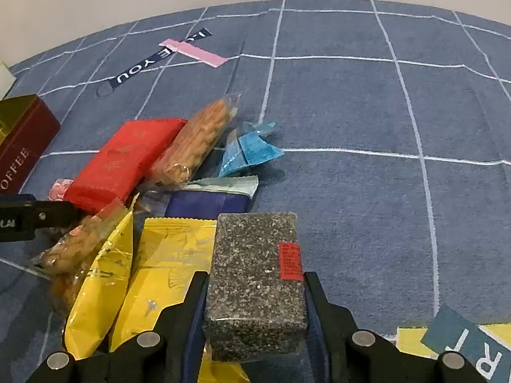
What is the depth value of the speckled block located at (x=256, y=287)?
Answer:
10.3 cm.
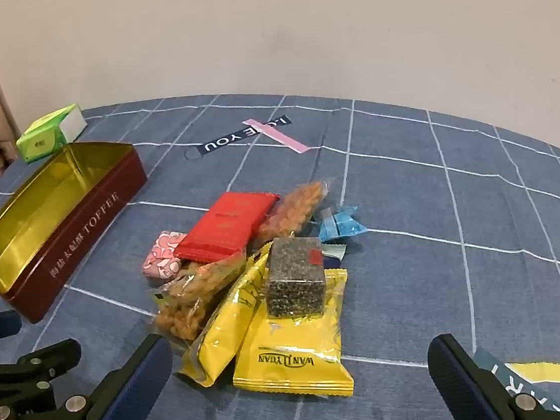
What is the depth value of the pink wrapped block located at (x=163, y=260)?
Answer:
24.1 cm.
